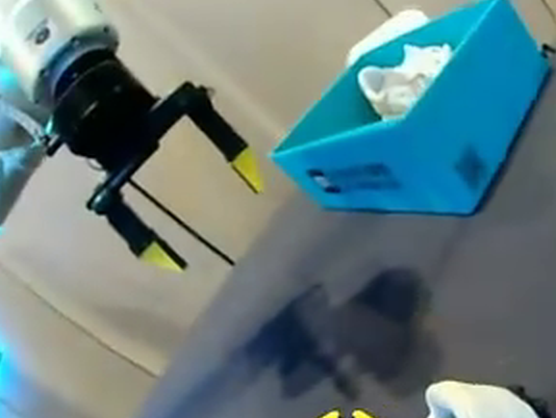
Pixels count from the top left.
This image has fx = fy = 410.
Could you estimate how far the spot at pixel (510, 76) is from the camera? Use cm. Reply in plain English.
The depth of the spot at pixel (510, 76) is 44.0 centimetres.
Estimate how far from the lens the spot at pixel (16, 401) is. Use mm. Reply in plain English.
The camera sees the spot at pixel (16, 401) at a depth of 1527 millimetres.
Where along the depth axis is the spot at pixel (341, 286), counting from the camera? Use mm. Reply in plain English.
The camera sees the spot at pixel (341, 286) at a depth of 529 millimetres.
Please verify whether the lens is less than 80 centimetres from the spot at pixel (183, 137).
no
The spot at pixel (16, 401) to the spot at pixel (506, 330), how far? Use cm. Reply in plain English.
A string stretched from the spot at pixel (16, 401) to the spot at pixel (506, 330) would measure 211.1 centimetres.
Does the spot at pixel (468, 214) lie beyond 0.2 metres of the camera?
yes
